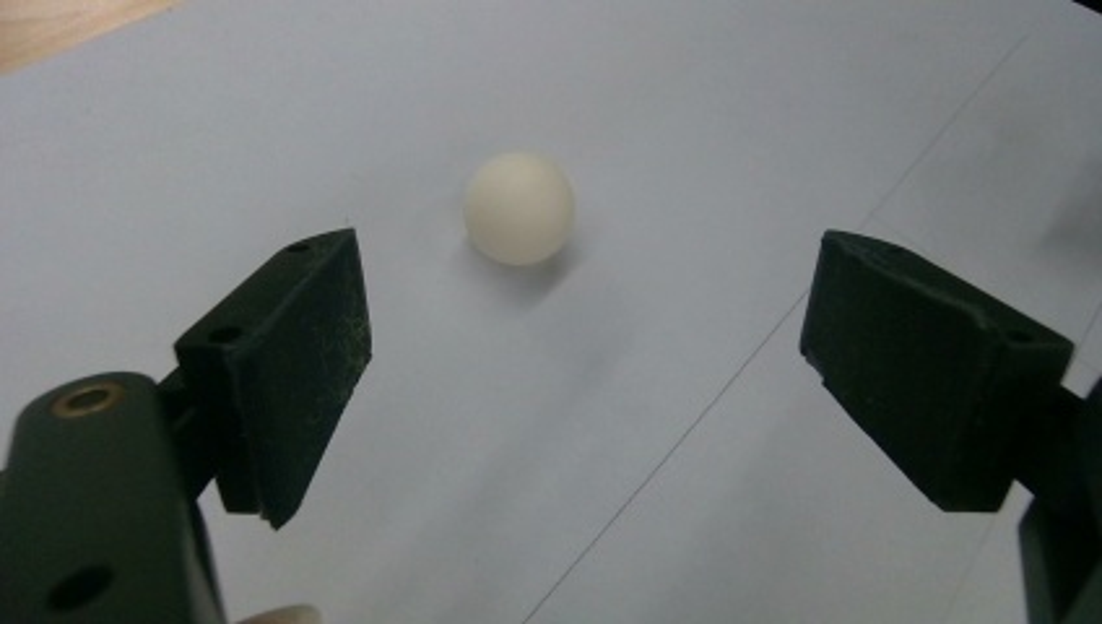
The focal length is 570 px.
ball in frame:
Yes.
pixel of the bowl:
Not in this picture.
